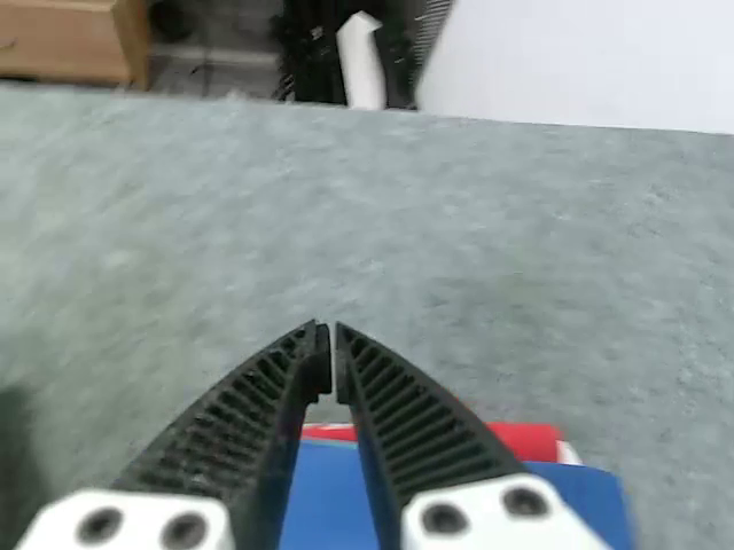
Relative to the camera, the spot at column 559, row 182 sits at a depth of 347 mm.
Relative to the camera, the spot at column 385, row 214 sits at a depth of 314 mm.
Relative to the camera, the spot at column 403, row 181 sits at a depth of 325 mm.
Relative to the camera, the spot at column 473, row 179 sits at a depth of 335 mm.
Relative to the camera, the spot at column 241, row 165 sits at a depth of 308 mm.
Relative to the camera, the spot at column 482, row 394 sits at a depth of 283 mm.
